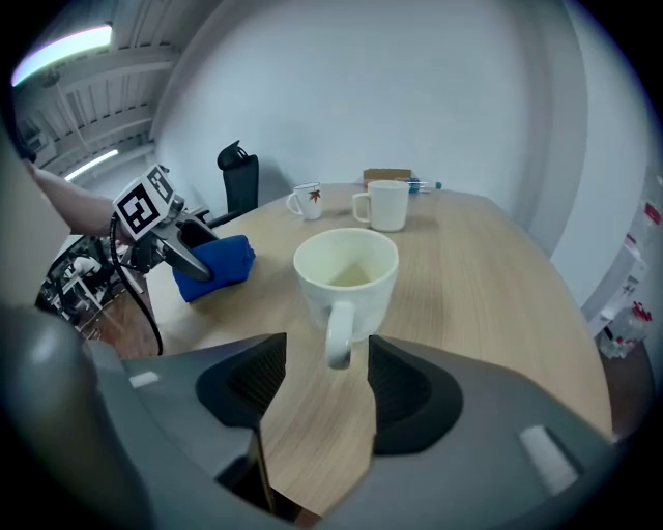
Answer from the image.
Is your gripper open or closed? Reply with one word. Open
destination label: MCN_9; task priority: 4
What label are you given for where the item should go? The item should go to the place labelled MCN_9.
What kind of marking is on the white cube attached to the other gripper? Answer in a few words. Black-and-white square fiducial markers
How much distance separates the camera from the spot at pixel 463,239? Tell me briefly. Estimated at 0.278 metres.
Between the spot at pixel 223,336 and the spot at pixel 310,395, how far is it? Tell me briefly. It comes to 0.132 metres.
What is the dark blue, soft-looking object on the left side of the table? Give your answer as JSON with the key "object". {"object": "cloth"}
What's the depth of the upright cream mug seen at 347,273 in this frame? Tell me briefly. Around 0.174 metres.
In three-dimensional space, how far apart are the spot at pixel 390,393 and the upright cream mug seen at 347,273? Tell me briefly. I get 0.124 metres.
